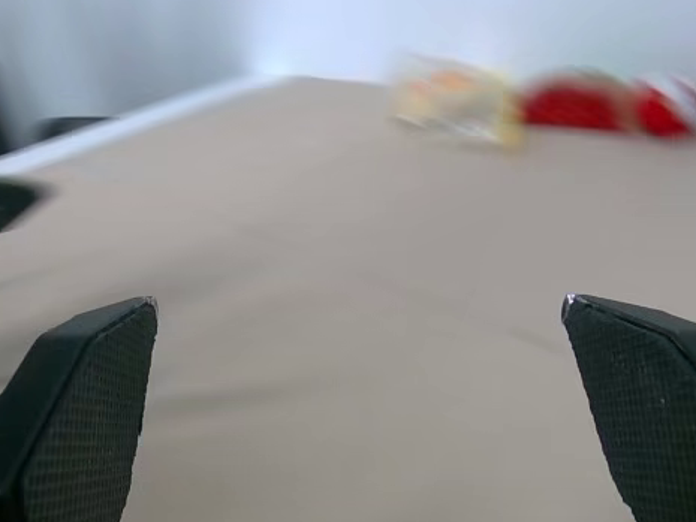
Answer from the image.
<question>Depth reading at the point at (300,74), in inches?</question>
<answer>36.0</answer>
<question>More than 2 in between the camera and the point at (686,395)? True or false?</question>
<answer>True</answer>
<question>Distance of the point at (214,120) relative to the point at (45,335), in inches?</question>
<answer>30.6</answer>
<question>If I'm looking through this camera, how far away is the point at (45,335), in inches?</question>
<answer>2.9</answer>
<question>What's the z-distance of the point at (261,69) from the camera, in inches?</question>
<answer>37.6</answer>
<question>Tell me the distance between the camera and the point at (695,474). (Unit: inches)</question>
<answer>2.8</answer>
